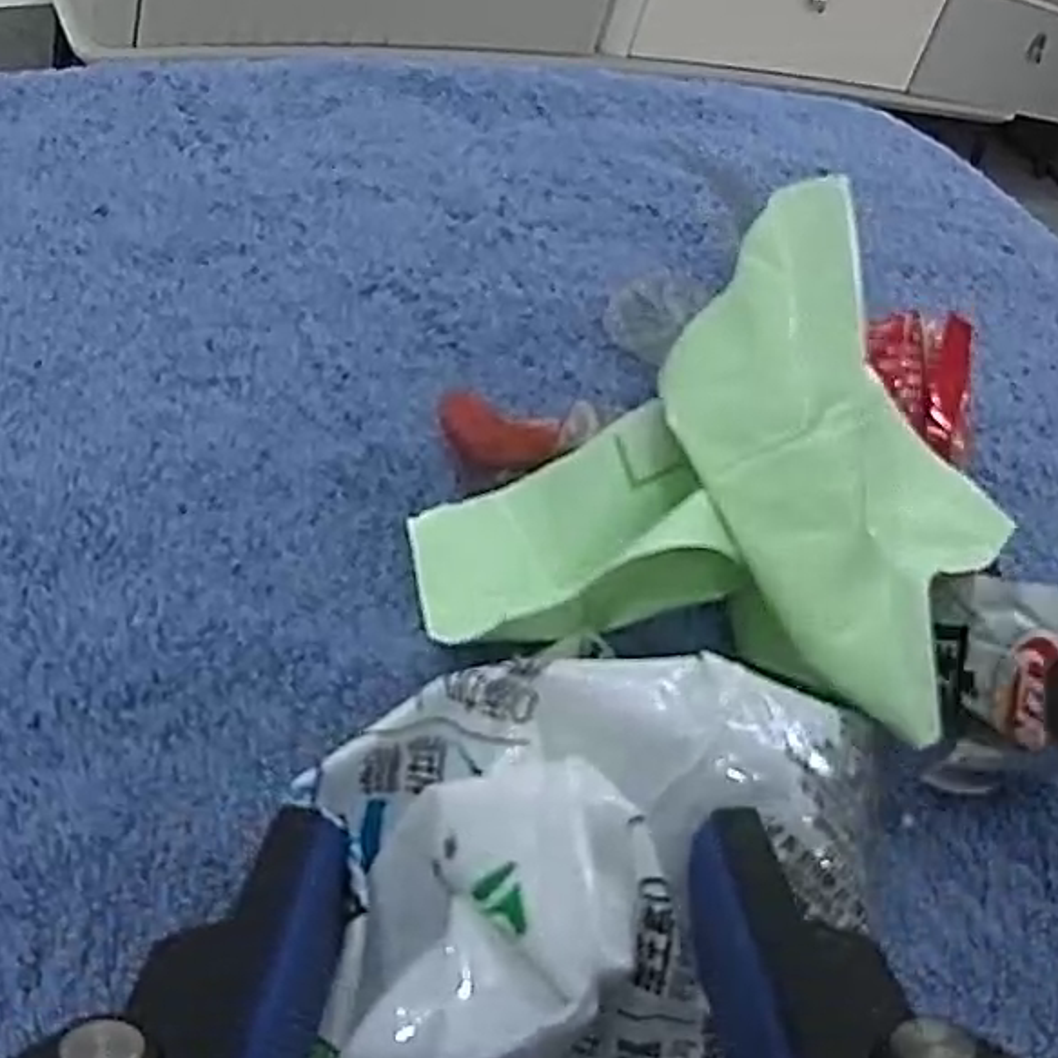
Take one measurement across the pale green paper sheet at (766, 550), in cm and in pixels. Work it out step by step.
Real size ≈ 6.5 cm
Edges: (637, 408), (940, 741)
Apparent size = √((940 − 637)² + (741 − 408)²) = 450 px
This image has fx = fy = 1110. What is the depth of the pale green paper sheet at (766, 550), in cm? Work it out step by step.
Distance = focal length × real size ÷ apparent size = 1110 × 6.5 ÷ 450 = 16.0 cm
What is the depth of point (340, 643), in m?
0.165
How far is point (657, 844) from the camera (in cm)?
12.3
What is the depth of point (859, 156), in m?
0.364
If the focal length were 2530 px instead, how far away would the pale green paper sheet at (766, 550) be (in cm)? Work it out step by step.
Distance = focal length × real size ÷ apparent size = 2530 × 6.5 ÷ 450 = 36.5 cm
